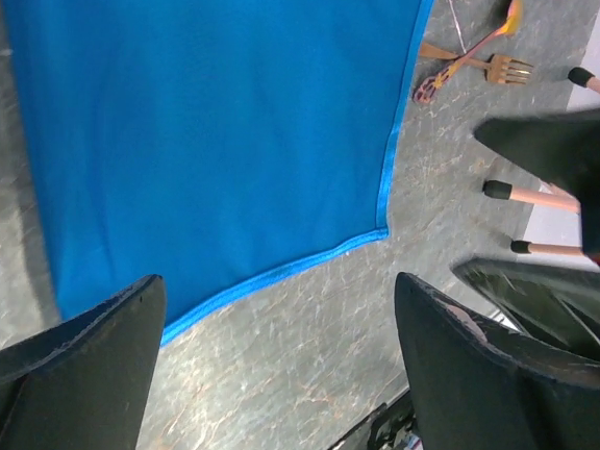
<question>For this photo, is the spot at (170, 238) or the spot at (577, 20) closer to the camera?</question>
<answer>The spot at (170, 238)</answer>
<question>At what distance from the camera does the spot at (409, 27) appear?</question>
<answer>Around 28.6 cm</answer>
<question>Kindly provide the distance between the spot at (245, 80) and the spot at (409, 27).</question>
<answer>Around 13.4 cm</answer>
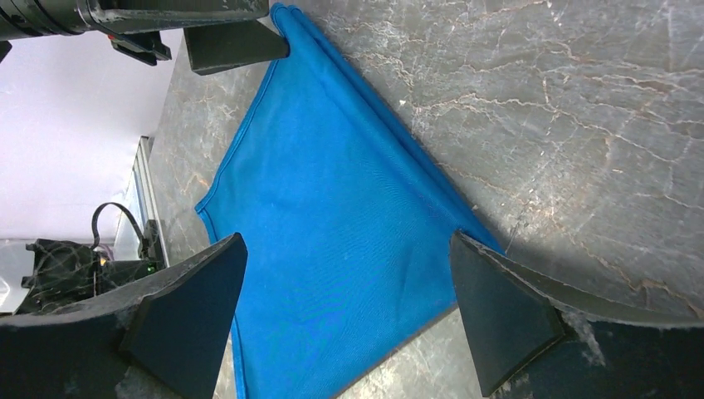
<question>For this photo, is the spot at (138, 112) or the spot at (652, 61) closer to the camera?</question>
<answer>The spot at (652, 61)</answer>
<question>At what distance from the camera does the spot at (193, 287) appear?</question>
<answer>Around 10.0 cm</answer>
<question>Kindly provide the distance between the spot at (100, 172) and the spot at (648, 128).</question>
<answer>Around 82.4 cm</answer>
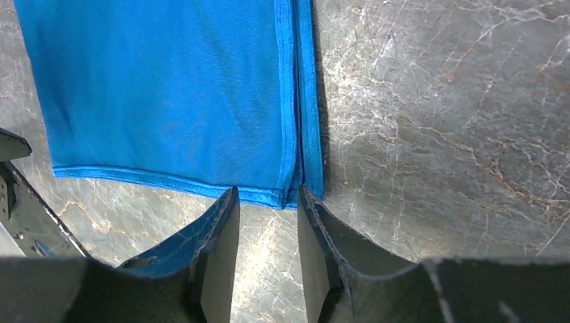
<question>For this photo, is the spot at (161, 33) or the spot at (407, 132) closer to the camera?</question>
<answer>The spot at (407, 132)</answer>
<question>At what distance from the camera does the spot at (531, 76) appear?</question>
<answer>Around 11.6 cm</answer>
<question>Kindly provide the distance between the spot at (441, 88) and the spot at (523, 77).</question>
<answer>Around 2.5 cm</answer>
